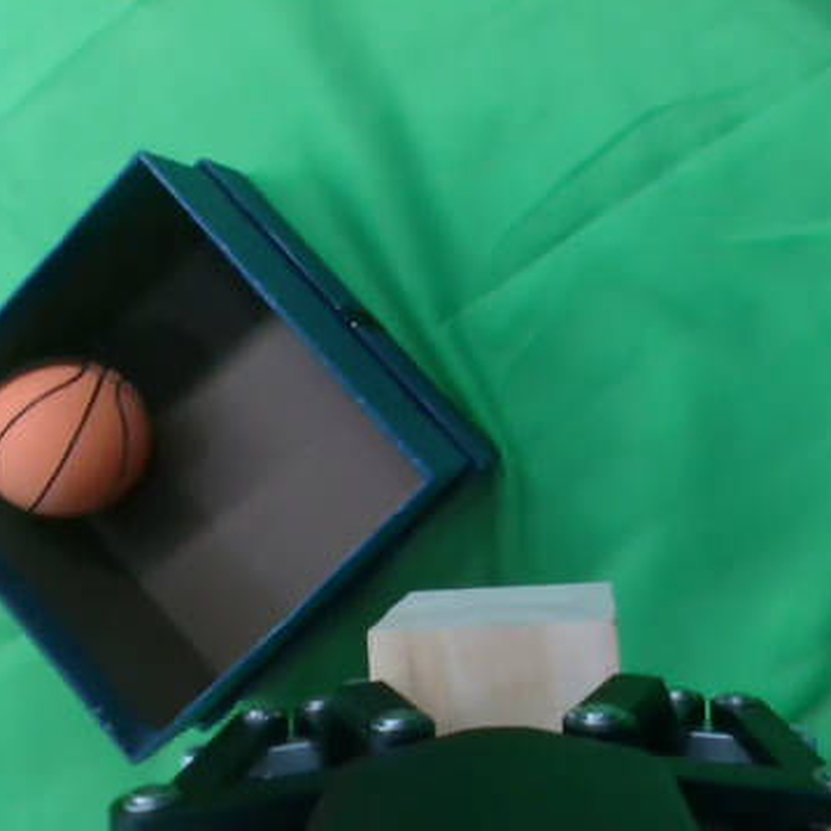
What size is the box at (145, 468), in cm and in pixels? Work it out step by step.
True span: about 16.4 cm
Edges: (2, 601), (342, 285)
Span in pixels = sqrt((342 - 2)^2 + (601 - 285)^2) = 464 px
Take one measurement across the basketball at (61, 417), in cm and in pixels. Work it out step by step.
True span: about 5.5 cm
Edges: (61, 364), (61, 515)
Span in pixels = 515 - 364 = 151 px
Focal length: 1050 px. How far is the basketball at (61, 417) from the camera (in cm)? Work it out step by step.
Depth = focal length * true span / span in pixels = 1050 * 5.5 / 151 = 38.2 cm
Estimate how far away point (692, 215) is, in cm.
38.8
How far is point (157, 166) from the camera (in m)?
0.347
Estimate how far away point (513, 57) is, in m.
0.396
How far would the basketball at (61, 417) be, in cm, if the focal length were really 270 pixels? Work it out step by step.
Depth = focal length * true span / span in pixels = 270 * 5.5 / 151 = 9.8 cm
